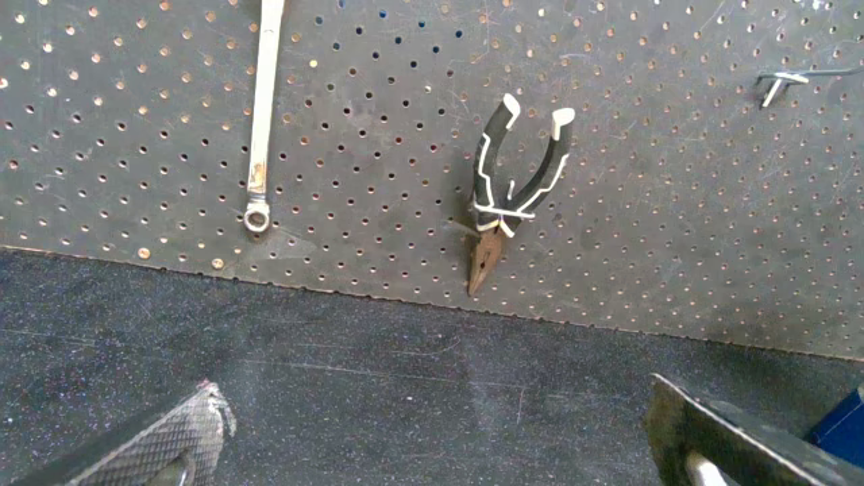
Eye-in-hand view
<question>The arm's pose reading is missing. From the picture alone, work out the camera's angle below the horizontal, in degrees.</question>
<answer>30 deg</answer>
